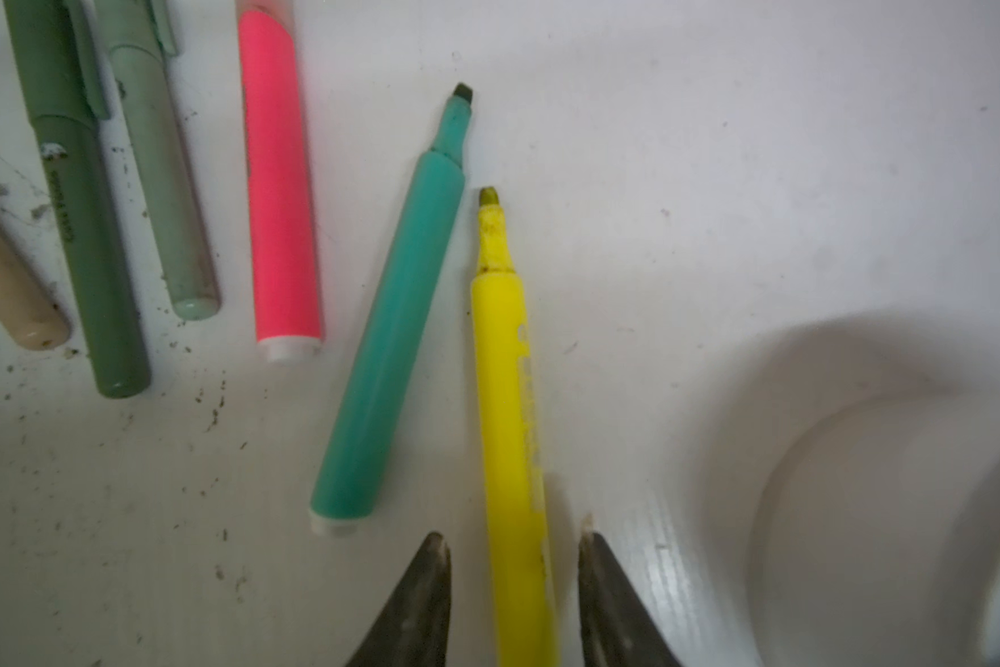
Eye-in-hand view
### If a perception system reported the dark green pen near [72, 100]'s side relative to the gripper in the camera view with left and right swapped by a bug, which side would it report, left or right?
right

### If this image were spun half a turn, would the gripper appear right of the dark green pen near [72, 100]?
no

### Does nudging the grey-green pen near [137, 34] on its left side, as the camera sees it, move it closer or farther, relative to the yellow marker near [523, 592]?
closer

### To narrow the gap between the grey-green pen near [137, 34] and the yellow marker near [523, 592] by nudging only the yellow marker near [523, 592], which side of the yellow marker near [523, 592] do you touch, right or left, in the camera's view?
right

